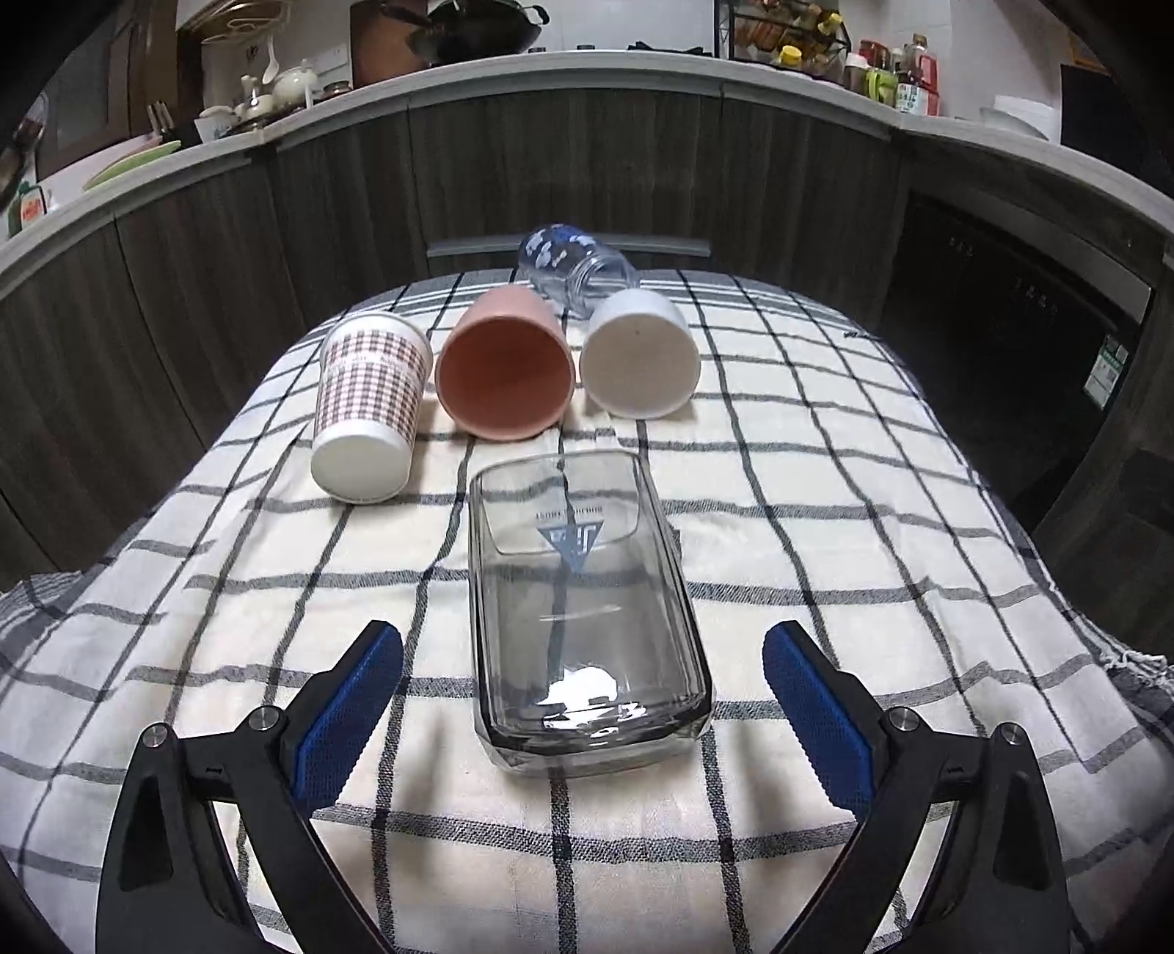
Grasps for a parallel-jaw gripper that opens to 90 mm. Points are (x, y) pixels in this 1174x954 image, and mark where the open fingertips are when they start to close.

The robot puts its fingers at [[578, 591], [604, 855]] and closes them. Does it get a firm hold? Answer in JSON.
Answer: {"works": false, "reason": "finger_hits_object"}

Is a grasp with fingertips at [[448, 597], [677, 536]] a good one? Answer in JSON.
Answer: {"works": true}

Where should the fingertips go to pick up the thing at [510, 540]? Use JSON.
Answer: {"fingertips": [[451, 633], [698, 603]]}

